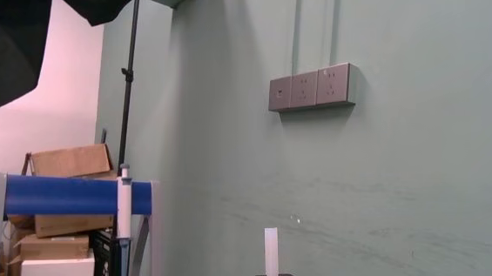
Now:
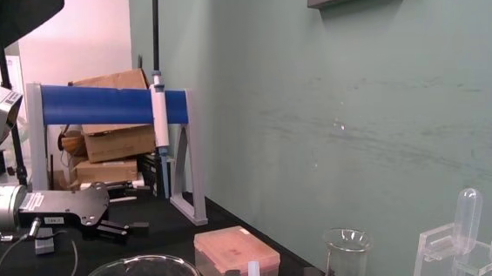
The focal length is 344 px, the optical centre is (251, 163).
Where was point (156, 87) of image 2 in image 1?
[123, 180]
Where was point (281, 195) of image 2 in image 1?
out of view
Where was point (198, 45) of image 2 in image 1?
[165, 129]
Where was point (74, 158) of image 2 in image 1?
[18, 231]
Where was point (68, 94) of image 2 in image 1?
[34, 184]
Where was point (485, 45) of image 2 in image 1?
[416, 162]
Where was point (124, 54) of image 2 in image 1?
[89, 126]
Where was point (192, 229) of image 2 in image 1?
out of view
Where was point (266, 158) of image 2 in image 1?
[224, 244]
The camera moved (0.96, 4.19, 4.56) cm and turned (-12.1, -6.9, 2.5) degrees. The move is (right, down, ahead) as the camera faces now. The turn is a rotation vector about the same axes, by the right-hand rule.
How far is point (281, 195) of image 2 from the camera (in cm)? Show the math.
Same point in image 1: out of view, so can't triangulate
Depth by eye ≈ 108.5 cm
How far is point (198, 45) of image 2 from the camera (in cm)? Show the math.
Same point in image 1: (165, 129)
Lens distortion: small
With the camera's turn undone = (165, 129) rotated by (12.1, 6.9, -2.5) degrees = (202, 58)
Shift in y = 58 − 45 = 13 px
Pixels from centre = 58 − 163 = -105 px
Depth = (focal length × move down − pixels from centre × move ahead) ÷ shift = (344 × 4.19 − (-105) × 4.56) ÷ 13 = (1441.36 − (-478.8)) ÷ 13 = 1920.16 ÷ 13 = 147.7 cm
